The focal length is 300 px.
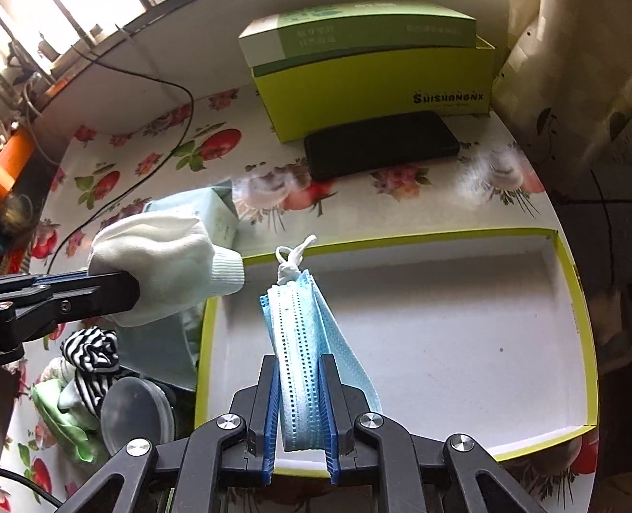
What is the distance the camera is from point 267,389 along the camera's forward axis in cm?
9.2

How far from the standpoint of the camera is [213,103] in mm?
454

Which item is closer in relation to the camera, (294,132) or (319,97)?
(319,97)

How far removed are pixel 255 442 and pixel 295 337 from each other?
0.189 feet

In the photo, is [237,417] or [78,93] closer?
[237,417]

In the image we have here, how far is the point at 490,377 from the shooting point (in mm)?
169

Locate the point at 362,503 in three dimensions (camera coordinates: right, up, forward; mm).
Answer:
(36, -167, 149)

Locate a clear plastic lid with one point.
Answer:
(132, 412)

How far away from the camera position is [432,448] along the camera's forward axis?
67mm

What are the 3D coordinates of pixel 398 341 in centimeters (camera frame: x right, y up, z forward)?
(5.9, -5.9, 19.9)

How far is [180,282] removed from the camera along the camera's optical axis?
0.448ft

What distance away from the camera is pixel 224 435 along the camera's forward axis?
67 mm

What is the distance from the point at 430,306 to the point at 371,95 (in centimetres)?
23.5

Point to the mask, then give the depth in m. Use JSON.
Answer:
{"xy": [300, 326], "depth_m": 0.127}

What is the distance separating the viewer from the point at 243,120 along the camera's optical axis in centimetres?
40.1

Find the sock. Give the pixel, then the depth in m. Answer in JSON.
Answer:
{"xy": [160, 258], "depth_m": 0.126}

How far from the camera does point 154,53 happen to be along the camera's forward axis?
1.165 feet

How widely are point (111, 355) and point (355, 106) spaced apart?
0.361 metres

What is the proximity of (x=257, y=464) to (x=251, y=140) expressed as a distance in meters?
0.377
